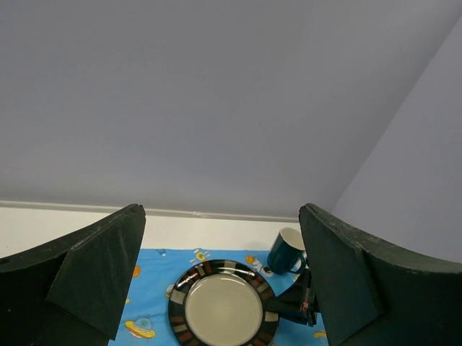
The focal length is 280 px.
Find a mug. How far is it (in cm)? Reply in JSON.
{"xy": [287, 249], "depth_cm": 70.4}
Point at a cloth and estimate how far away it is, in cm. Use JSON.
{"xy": [159, 267], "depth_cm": 62.6}
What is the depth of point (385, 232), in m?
0.906
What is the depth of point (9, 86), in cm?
52.3
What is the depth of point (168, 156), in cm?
72.5
